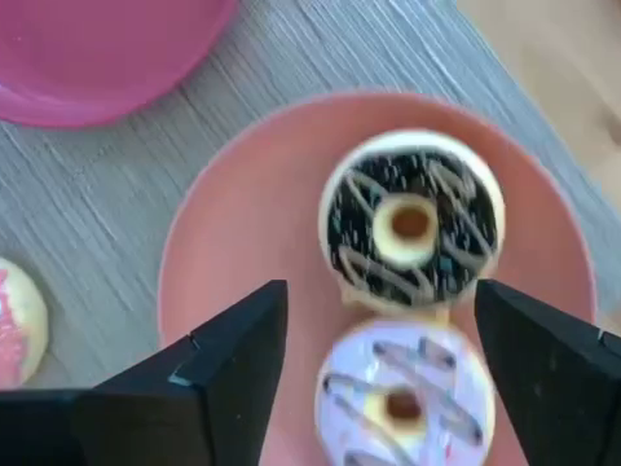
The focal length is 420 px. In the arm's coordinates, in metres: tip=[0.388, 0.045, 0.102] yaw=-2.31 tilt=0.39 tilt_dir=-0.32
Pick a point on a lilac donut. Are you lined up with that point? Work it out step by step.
Lilac donut: at (404, 401)
Spot straight below the gripper: (404, 276)
Gap right in the image ≈ 0.000 m
Gap up in the image ≈ -0.054 m
Image right, in the arm's axes = (cos(yaw), sin(yaw)) = (cos(-2.31), sin(-2.31)) = (-0.674, -0.739)
Image up, in the arm's axes = (-sin(yaw), cos(yaw)) = (0.739, -0.674)
Move = gap right × image right + gap up × image up = 0.000 × (-0.674, -0.739) + (-0.054) × (0.739, -0.674) = (-0.040, 0.036) m
Goal = tip + move = (0.388, 0.045) + (-0.040, 0.036) = (0.348, 0.081) m
Distance to move = √((-0.040)² + 0.036²) = 0.054 m
Lined up (within 0.02 m)? 0.054 ≥ 0.02, so no
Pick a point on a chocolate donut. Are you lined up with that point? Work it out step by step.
Chocolate donut: at (412, 233)
Spot straight below the gripper: (404, 276)
Gap right in the image ≈ 0.003 m
Gap up in the image ≈ 0.018 m
Image right, in the arm's axes = (cos(yaw), sin(yaw)) = (cos(-2.31), sin(-2.31)) = (-0.674, -0.739)
Image up, in the arm's axes = (-sin(yaw), cos(yaw)) = (0.739, -0.674)
Move = gap right × image right + gap up × image up = 0.003 × (-0.674, -0.739) + 0.018 × (0.739, -0.674) = (0.011, -0.014) m
Goal = tip + move = (0.388, 0.045) + (0.011, -0.014) = (0.399, 0.031) m
Distance to move = √(0.011² + (-0.014)²) = 0.018 m
Lined up (within 0.02 m)? 0.018 < 0.02, so yes
